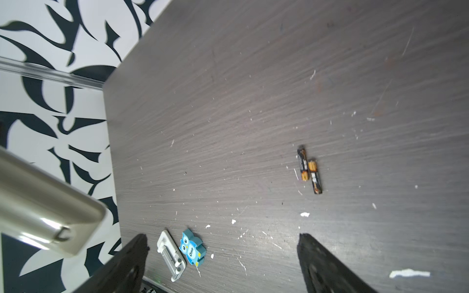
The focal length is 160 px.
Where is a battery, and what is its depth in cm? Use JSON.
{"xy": [311, 164], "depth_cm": 23.1}
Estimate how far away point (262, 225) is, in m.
0.288
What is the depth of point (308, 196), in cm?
24.2
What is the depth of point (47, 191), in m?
0.131
